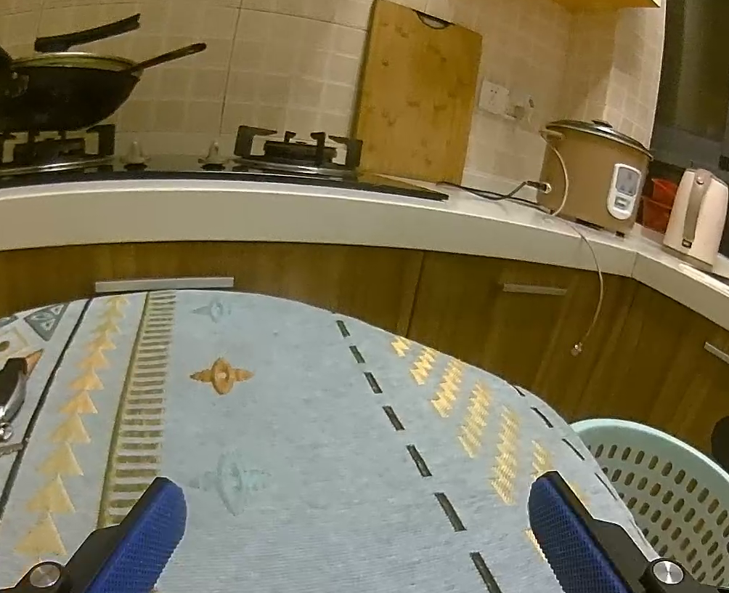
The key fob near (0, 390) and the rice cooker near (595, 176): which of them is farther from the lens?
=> the rice cooker
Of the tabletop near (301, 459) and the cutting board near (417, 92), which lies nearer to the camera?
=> the tabletop
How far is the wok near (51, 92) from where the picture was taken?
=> 44.4 centimetres
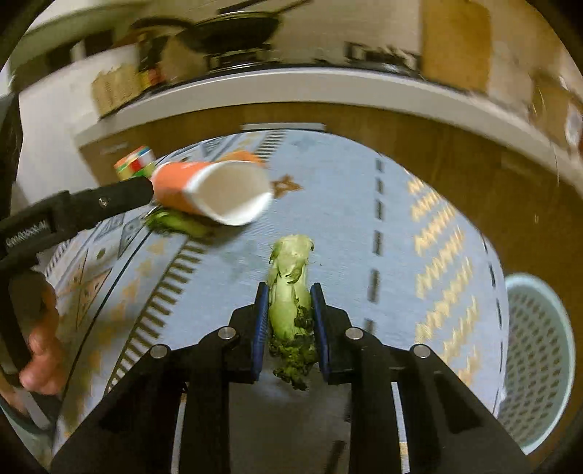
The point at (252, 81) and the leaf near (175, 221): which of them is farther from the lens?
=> the point at (252, 81)
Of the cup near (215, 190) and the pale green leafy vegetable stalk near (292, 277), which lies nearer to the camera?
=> the pale green leafy vegetable stalk
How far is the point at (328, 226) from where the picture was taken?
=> 19.6 centimetres
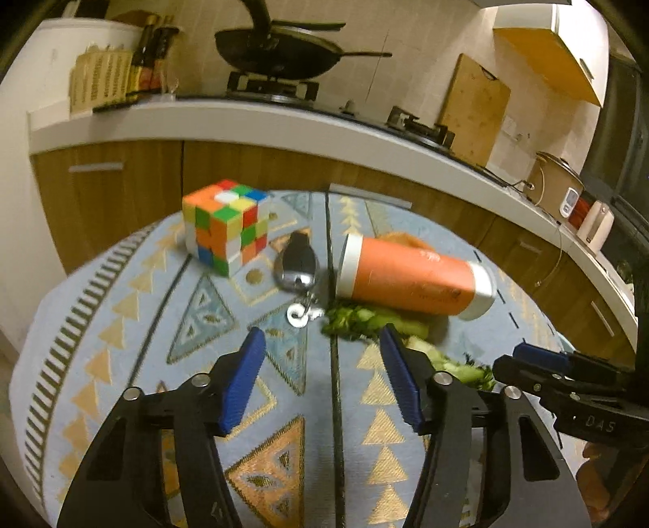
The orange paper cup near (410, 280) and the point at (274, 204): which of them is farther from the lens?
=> the point at (274, 204)
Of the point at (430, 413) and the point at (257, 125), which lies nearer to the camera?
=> the point at (430, 413)
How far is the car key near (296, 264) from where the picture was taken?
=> 20.9 centimetres
